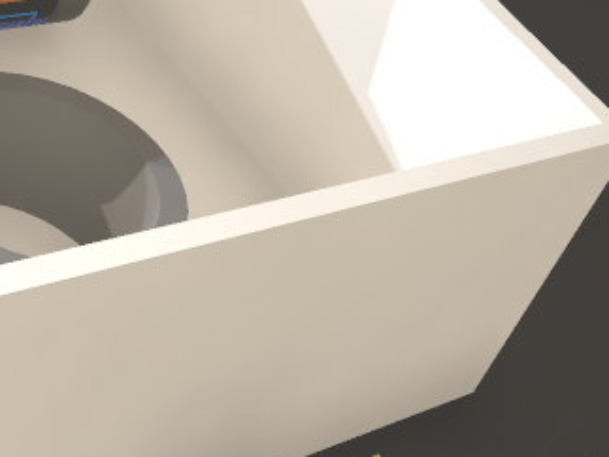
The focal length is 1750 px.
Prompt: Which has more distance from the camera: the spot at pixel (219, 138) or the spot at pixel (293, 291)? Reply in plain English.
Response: Out of the spot at pixel (293, 291) and the spot at pixel (219, 138), the one further from the camera is the spot at pixel (219, 138).

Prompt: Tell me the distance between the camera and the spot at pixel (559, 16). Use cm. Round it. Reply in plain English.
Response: The range from the camera to the spot at pixel (559, 16) is 85 centimeters.

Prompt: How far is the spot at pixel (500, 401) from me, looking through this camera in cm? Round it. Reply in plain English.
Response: From the lens, the spot at pixel (500, 401) is about 62 centimeters away.

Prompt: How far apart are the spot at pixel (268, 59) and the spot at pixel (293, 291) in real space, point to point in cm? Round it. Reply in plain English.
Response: Going straight from the spot at pixel (268, 59) to the spot at pixel (293, 291) covers 19 centimeters.

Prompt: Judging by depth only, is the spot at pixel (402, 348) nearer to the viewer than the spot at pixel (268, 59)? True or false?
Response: true

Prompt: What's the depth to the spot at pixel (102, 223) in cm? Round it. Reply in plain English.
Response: The spot at pixel (102, 223) has a depth from the camera of 58 centimeters.

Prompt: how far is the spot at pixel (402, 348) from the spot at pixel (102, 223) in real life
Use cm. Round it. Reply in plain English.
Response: Taking depth into account, the spot at pixel (102, 223) and the spot at pixel (402, 348) are 11 centimeters apart.

